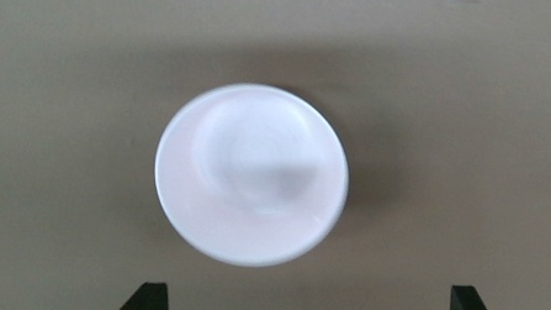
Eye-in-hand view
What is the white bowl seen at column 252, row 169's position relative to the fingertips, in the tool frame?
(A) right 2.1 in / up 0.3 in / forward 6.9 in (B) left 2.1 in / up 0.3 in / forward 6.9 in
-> (B) left 2.1 in / up 0.3 in / forward 6.9 in
